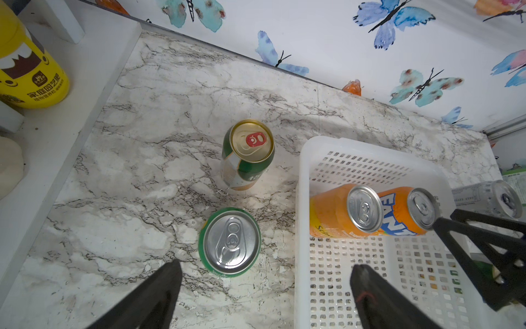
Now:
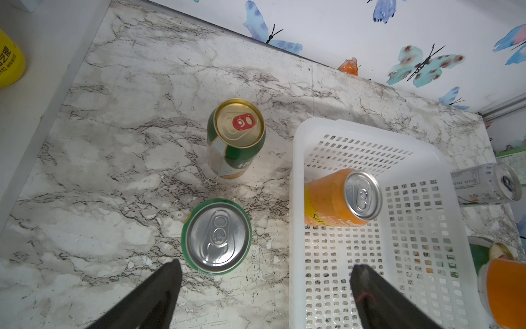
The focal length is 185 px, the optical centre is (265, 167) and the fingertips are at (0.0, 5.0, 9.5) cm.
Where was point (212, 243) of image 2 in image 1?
[226, 246]
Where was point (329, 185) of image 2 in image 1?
[333, 199]
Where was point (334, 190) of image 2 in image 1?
[338, 204]
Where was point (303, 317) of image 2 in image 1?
[308, 325]
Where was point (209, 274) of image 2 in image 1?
[221, 276]
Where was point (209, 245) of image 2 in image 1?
[224, 248]
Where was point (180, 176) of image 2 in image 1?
[195, 187]
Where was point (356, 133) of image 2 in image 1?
[359, 151]
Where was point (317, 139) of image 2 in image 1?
[322, 155]
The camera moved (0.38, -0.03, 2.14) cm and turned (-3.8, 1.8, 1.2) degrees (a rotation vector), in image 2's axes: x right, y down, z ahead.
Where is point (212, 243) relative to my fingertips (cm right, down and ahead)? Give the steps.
In image 1: (226, 246)
Lens distortion: small
With the camera's turn undone = (226, 246) rotated by (3.8, -1.8, -1.2) degrees = (222, 233)
Disparity in x = 222 - 212 = 10 px
Pixels from centre = 222 - 265 = -43 px
Depth = (focal length * move right - pixels from centre * move ahead) / disparity = (185 * 0.38 - (-43) * 2.14) / 10 = (70.3 - (-92.02)) / 10 = 162.32 / 10 = 16.2 cm
Right of the camera ~ -4.7 cm
Down from the camera ~ 6.2 cm
From the fingertips = (right, down, depth) - fingertips = (-4.7, 6.2, 16.2) - (0.0, 5.0, 9.5) = (-4.7, 1.2, 6.7) cm
Is that point where the fingertips would close? no
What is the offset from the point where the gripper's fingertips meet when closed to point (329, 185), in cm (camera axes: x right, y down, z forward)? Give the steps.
In image 1: (333, 199)
Lens distortion: small
With the camera's turn undone = (333, 199) rotated by (3.8, -1.8, -1.2) degrees = (326, 185)
Disparity in x = 326 - 329 = -3 px, too small to triangulate
Estimated depth ~ 21.8 cm
Right of the camera = (x - centre x) * depth / focal length = (329 - 265) * 21.8 / 185 = 7.5 cm
Down from the camera = (y - centre y) * depth / focal length = (185 - 167) * 21.8 / 185 = 2.1 cm
From the fingertips = (right, down, depth) - fingertips = (7.5, 2.1, 21.8) - (0.0, 5.0, 9.5) = (7.5, -2.9, 12.3) cm
Is that point where the fingertips would close? no
